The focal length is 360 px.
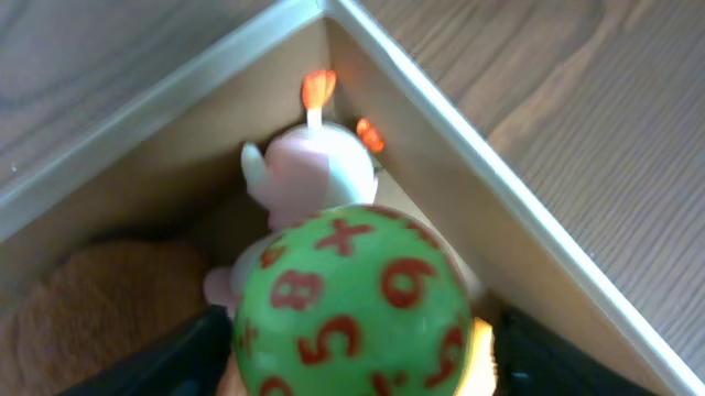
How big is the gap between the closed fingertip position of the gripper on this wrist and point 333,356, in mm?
25

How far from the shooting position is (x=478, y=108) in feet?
0.682

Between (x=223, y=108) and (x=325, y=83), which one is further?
(x=325, y=83)

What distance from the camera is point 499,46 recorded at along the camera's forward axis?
0.214 m

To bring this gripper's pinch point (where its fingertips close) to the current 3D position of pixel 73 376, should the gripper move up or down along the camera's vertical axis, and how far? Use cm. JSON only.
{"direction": "down", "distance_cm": 2.4}

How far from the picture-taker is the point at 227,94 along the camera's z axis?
0.396 feet

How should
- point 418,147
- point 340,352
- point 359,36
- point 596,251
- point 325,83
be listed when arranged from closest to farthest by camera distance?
point 340,352, point 359,36, point 418,147, point 325,83, point 596,251

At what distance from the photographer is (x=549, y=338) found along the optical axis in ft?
0.243

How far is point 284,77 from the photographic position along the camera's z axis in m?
0.135

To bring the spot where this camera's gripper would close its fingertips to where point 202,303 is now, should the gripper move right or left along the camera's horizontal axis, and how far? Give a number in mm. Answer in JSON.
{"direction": "left", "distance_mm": 58}

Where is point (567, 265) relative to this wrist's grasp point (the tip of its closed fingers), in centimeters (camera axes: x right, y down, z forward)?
(5.9, -1.5, 0.1)

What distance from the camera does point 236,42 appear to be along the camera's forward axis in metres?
0.106

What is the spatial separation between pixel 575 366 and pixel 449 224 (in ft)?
0.341

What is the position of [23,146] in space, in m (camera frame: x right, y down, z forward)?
(-0.185, -0.029, 0.198)

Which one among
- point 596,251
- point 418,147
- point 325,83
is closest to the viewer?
point 418,147

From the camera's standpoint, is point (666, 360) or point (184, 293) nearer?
point (666, 360)

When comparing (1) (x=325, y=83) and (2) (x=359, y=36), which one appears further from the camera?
(1) (x=325, y=83)

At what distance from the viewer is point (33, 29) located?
0.685 ft

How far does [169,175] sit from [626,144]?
24.1 cm

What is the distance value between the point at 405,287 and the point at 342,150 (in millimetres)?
90

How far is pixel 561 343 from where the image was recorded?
0.071m

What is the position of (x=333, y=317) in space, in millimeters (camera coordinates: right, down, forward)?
(-4, 24, 73)

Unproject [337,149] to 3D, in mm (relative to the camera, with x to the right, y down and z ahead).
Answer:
(-7, -21, 154)

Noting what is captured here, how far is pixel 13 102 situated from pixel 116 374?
22.4cm

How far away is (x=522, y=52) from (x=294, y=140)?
155mm

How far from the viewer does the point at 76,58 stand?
0.678 ft

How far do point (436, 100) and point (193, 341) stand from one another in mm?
86
